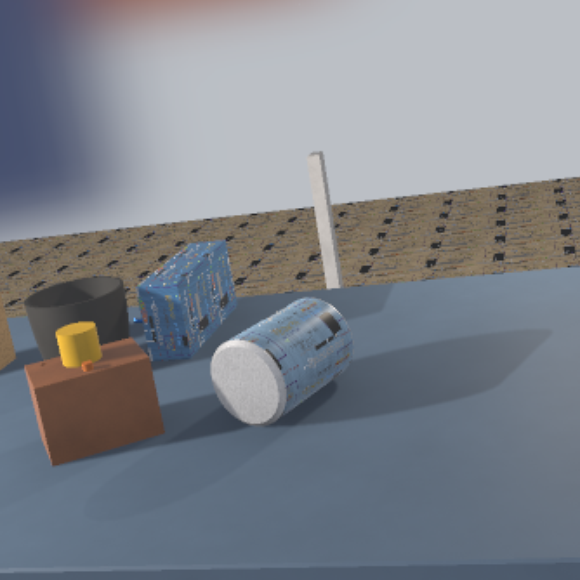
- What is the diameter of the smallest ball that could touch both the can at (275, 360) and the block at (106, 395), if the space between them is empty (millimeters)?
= 45
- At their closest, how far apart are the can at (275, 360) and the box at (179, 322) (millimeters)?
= 125
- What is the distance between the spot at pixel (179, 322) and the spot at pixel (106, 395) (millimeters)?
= 191
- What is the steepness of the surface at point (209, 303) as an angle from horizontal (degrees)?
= 90
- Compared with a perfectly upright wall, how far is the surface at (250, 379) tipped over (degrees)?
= 0
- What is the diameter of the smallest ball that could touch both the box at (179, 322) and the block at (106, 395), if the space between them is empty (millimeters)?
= 115
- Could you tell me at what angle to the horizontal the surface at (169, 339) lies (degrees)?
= 90
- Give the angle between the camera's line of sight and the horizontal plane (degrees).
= 16
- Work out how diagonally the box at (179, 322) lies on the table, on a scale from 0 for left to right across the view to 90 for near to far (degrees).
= 76
